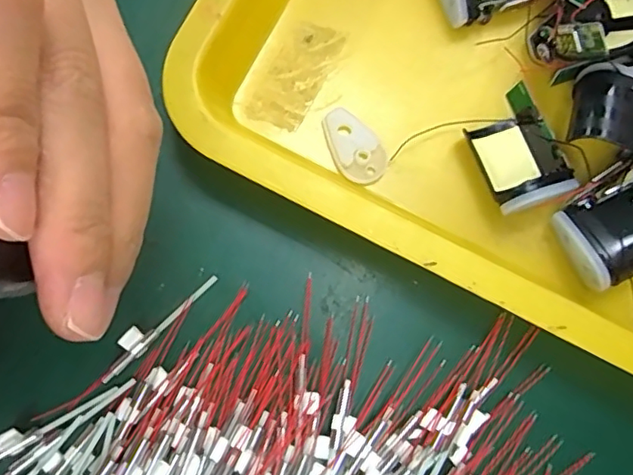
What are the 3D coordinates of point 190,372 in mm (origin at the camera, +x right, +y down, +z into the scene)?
(-51, 55, 233)

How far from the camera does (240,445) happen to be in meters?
0.219

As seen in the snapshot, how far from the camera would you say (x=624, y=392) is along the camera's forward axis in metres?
0.239

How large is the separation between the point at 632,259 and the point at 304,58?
15.9 centimetres

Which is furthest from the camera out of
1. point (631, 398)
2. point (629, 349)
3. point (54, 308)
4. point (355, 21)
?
point (355, 21)

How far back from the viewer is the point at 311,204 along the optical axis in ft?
0.722

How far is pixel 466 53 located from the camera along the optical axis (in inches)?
10.44

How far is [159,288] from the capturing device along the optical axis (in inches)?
9.50

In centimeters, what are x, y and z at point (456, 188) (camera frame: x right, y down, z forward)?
(6.1, -2.1, 25.4)

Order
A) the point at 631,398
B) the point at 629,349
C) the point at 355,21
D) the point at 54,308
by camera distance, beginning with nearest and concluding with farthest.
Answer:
the point at 54,308
the point at 629,349
the point at 631,398
the point at 355,21

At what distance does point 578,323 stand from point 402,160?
96mm

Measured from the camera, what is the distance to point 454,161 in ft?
0.837

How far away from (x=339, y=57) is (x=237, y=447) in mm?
171

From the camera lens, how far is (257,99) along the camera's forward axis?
0.836 feet

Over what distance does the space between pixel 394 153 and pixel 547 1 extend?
9.3cm

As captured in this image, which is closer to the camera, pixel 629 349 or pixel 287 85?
pixel 629 349

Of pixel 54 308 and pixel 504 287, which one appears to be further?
pixel 504 287

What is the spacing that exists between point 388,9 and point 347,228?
4.44 inches

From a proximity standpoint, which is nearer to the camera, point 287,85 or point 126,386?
point 126,386

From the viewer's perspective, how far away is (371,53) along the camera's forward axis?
0.264 m

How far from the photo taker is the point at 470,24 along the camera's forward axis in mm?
262

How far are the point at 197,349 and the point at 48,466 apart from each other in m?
0.071

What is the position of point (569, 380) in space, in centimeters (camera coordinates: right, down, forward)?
(10.5, 5.9, 24.0)
